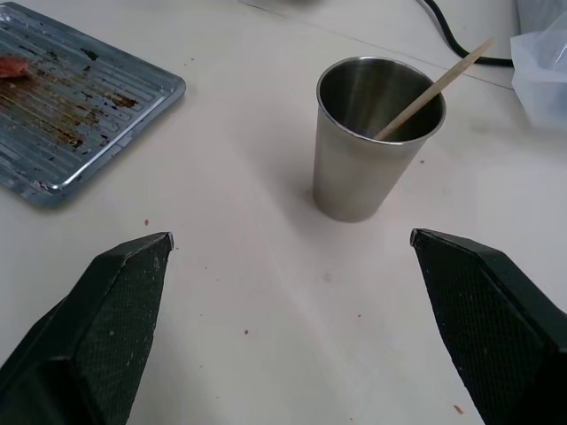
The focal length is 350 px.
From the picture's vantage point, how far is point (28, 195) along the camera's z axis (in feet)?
0.789

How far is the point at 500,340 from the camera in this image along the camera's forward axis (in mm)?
65

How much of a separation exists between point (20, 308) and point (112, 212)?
0.253 feet

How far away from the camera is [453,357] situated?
8.1 centimetres

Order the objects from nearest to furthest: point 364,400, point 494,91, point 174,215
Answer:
point 364,400, point 174,215, point 494,91

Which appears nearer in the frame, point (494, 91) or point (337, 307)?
point (337, 307)

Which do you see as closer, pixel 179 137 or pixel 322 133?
pixel 322 133

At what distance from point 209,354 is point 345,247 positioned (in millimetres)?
107

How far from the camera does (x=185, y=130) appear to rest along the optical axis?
0.281 meters

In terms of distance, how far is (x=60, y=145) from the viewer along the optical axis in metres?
0.262

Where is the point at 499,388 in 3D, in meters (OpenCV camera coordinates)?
(0.042, 0.034, 0.066)

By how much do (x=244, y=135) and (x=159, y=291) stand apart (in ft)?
0.670

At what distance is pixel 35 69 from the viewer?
30.9 centimetres

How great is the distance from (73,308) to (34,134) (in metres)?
0.272

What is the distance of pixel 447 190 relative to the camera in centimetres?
25.5

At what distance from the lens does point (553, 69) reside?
255 mm

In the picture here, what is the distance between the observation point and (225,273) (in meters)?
0.220

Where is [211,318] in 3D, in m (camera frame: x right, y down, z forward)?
(-0.040, 0.062, 0.205)

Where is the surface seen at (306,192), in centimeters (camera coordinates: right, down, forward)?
(1.9, -1.4, 25.5)

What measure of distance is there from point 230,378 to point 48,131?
23.2 centimetres

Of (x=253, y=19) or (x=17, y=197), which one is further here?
(x=253, y=19)

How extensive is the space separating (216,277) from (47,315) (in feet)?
0.517

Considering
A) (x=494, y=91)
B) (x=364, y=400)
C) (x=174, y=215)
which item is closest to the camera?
(x=364, y=400)
